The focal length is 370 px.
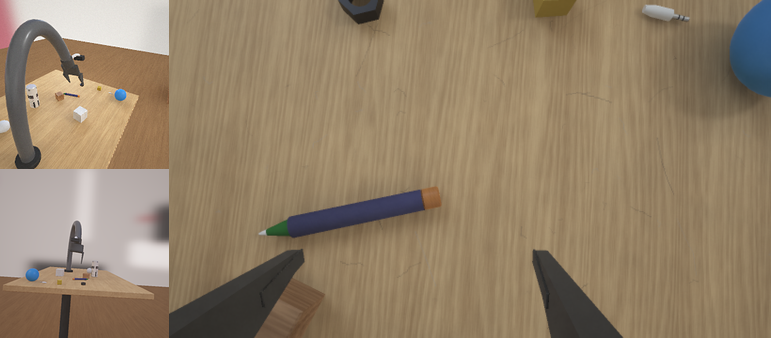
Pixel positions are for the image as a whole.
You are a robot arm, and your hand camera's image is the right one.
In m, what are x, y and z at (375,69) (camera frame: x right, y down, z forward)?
(-0.066, -0.069, 0.256)

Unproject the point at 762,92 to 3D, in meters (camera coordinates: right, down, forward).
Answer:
(0.198, -0.052, 0.248)

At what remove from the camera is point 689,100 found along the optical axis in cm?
27.1

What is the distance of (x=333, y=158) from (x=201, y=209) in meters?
0.09

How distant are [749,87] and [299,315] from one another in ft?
1.06

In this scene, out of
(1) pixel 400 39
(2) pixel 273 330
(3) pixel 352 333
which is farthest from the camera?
(1) pixel 400 39

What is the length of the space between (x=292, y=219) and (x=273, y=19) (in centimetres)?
14.0

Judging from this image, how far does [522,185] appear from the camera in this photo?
25.6 centimetres

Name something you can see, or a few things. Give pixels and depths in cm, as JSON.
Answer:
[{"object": "marker", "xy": [356, 213], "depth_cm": 23.3}, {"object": "plug", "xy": [663, 13], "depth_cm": 26.8}]

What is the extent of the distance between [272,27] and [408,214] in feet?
0.53

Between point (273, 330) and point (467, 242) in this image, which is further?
point (467, 242)

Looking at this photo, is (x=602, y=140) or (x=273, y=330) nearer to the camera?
(x=273, y=330)

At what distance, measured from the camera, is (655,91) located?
270 millimetres

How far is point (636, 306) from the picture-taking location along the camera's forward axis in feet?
0.83

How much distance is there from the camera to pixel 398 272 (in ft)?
0.80

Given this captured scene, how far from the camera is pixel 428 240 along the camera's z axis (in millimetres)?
248

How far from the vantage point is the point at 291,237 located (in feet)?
0.76

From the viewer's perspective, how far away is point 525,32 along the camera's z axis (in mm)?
267
